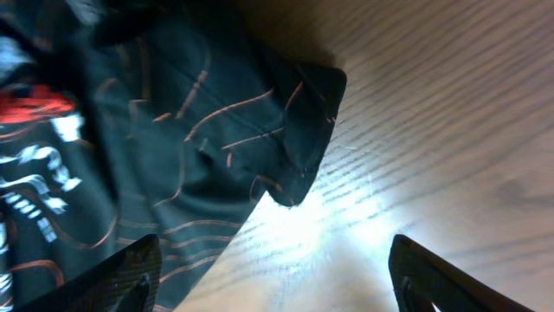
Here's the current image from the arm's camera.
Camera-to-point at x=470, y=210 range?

16.4 cm

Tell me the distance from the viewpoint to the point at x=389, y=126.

14.1 cm

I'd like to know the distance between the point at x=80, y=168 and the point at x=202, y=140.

6.2 cm

